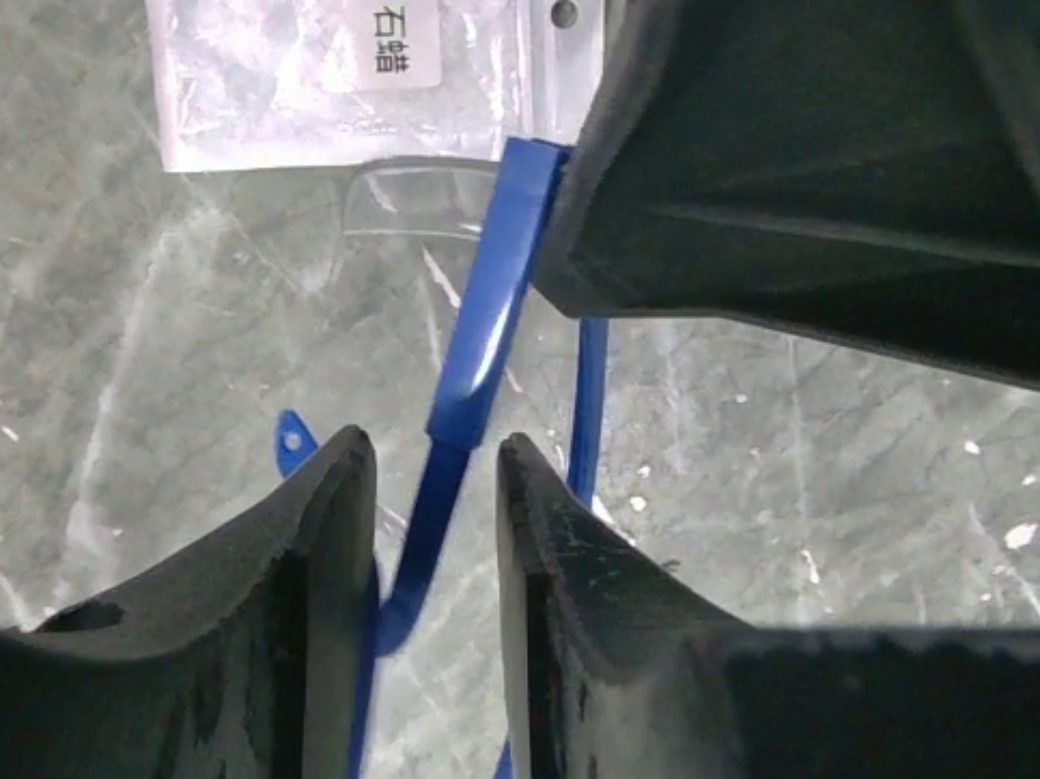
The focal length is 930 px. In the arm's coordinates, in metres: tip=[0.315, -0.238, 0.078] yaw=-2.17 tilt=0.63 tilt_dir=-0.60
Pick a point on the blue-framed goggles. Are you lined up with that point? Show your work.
Blue-framed goggles: at (468, 356)
Where the gripper would land if lowered straight down: (435, 446)
Error right in the image ≈ 0.006 m
Error up in the image ≈ 0.020 m
Image right, in the arm's axes = (cos(yaw), sin(yaw)) = (cos(-2.17), sin(-2.17)) = (-0.564, -0.826)
Image up, in the arm's axes = (-sin(yaw), cos(yaw)) = (0.826, -0.564)
Move = error right · image right + error up · image up = 0.006 · (-0.564, -0.826) + 0.020 · (0.826, -0.564) = (0.013, -0.016) m
New position = tip + move = (0.315, -0.238) + (0.013, -0.016) = (0.328, -0.254) m
Distance to move = √(0.013² + (-0.016)²) = 0.021 m
Lined up (within 0.02 m)? 0.021 ≥ 0.02, so no
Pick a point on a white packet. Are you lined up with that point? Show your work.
White packet: at (362, 20)
Where the gripper would land if lowered straight down: (435, 446)
Error right in the image ≈ -0.018 m
Error up in the image ≈ 0.069 m
Image right, in the arm's axes = (cos(yaw), sin(yaw)) = (cos(-2.17), sin(-2.17)) = (-0.564, -0.826)
Image up, in the arm's axes = (-sin(yaw), cos(yaw)) = (0.826, -0.564)
Move = error right · image right + error up · image up = -0.018 · (-0.564, -0.826) + 0.069 · (0.826, -0.564) = (0.067, -0.024) m
New position = tip + move = (0.315, -0.238) + (0.067, -0.024) = (0.382, -0.262) m
Distance to move = √(0.067² + (-0.024)²) = 0.071 m
Lined up (within 0.02 m)? 0.071 ≥ 0.02, so no
